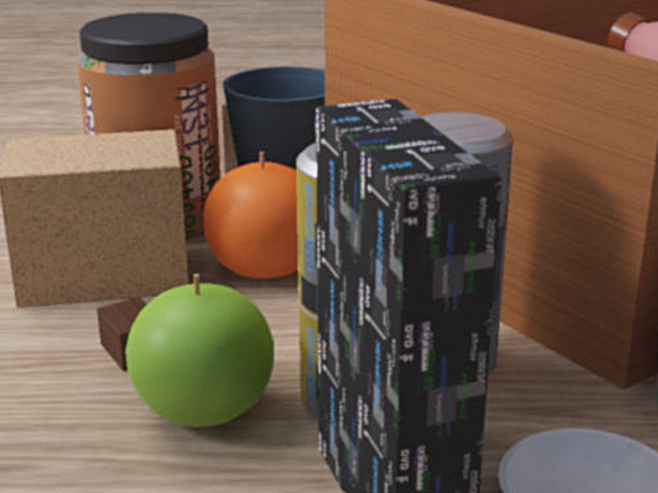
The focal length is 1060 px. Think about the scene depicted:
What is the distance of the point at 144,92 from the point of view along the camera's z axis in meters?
0.659

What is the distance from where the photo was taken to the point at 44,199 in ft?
1.980

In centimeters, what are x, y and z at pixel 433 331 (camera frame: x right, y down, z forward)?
(3.7, 3.0, 37.6)

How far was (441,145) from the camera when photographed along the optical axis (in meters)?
0.386

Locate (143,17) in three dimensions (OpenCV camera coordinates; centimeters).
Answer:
(-12.3, -15.1, 70.5)

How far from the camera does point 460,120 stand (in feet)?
1.710

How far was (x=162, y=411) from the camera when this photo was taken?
19.59 inches

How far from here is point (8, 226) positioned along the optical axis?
1.990ft

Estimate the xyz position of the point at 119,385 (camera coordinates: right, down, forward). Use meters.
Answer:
(-0.109, 0.072, 0.553)

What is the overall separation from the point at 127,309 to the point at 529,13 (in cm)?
38.2

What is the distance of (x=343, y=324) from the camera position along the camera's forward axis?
17.11 inches

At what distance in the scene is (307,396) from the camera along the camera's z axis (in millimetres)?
519

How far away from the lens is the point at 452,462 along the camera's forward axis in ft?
1.324
